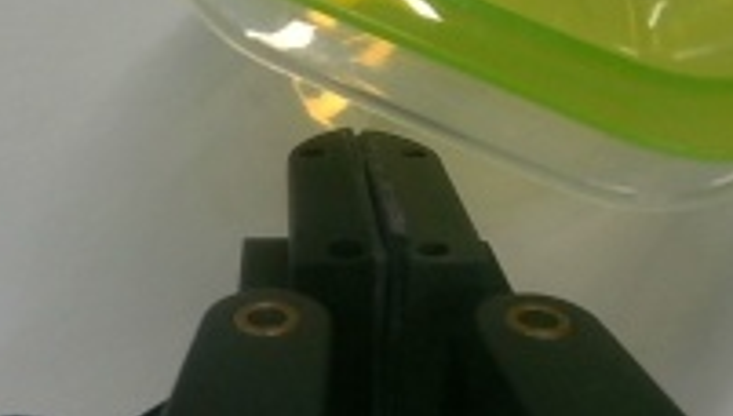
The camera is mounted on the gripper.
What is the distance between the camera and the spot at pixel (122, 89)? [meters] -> 0.133 meters
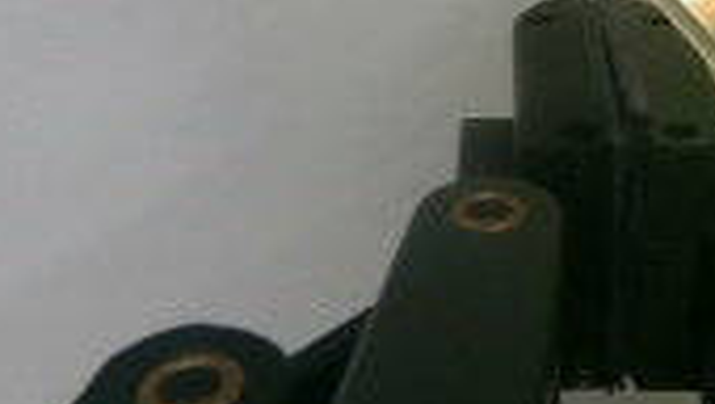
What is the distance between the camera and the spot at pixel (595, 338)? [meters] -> 0.085 meters
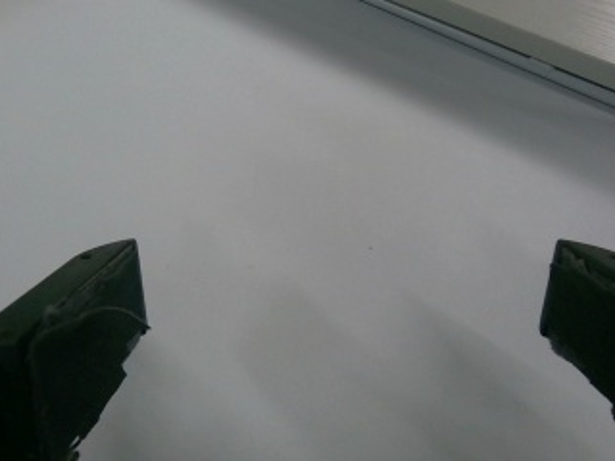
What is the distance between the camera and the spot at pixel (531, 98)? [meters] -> 0.169 meters
